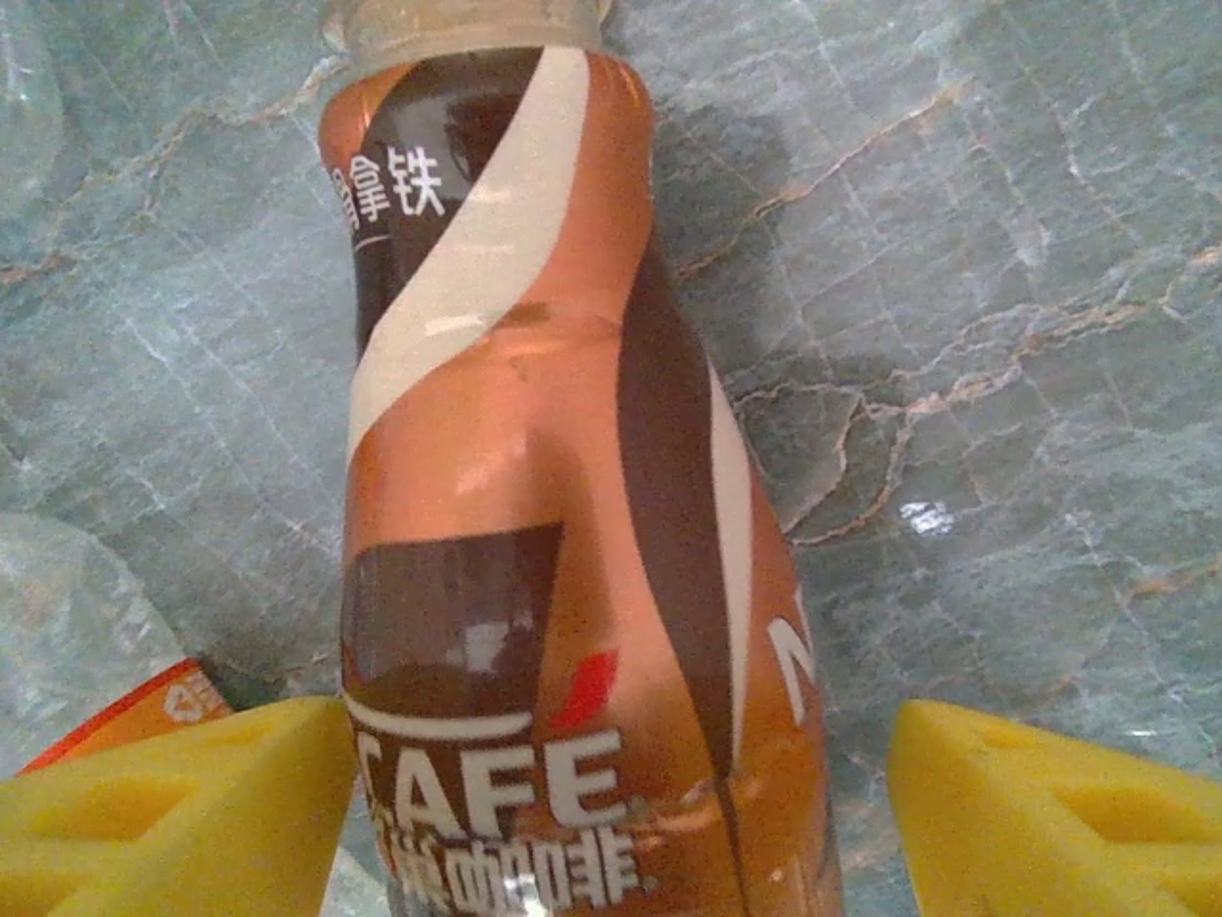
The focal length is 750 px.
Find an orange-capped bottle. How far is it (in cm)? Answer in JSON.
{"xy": [583, 688], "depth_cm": 7.0}
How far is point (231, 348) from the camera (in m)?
0.12
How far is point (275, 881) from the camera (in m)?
0.07
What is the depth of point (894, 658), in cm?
12.7
